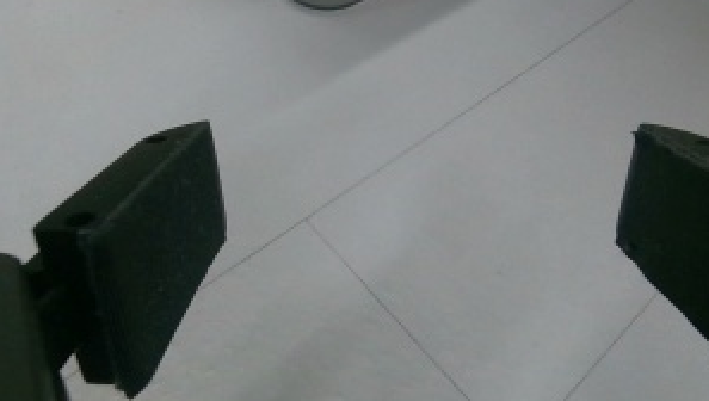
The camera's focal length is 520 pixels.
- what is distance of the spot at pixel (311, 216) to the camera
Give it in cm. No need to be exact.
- approximately 17 cm
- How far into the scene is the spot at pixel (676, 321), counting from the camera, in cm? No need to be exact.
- approximately 16 cm
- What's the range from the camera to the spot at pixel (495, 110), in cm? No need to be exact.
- approximately 20 cm
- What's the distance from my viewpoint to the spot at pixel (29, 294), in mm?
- approximately 65 mm
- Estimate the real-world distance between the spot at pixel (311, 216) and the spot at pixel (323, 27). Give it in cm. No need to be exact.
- approximately 9 cm
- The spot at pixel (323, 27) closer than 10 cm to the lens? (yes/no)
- no
